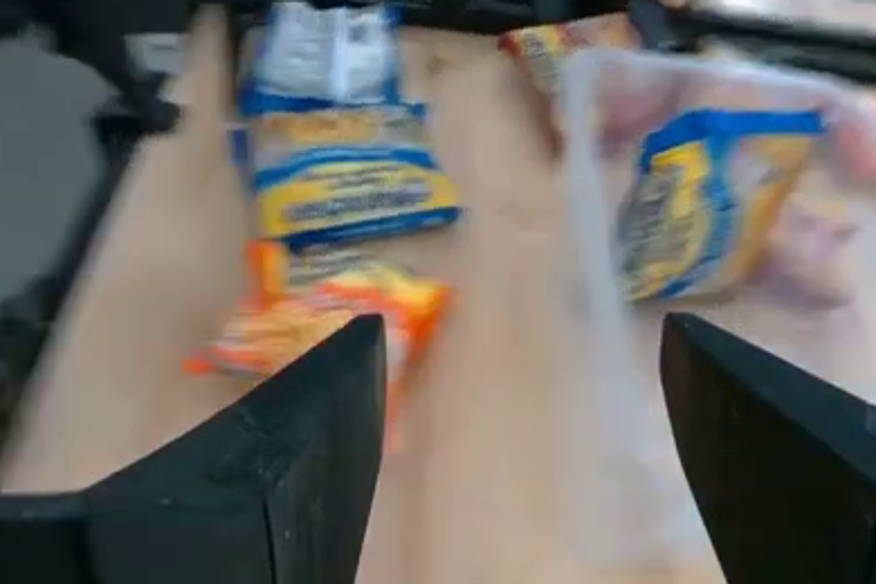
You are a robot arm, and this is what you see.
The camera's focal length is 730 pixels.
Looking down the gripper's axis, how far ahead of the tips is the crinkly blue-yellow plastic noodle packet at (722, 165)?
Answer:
30.5 centimeters
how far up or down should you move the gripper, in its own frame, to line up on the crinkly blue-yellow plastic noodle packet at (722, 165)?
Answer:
down by 6.3 centimeters
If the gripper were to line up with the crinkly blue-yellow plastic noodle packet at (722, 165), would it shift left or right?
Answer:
right
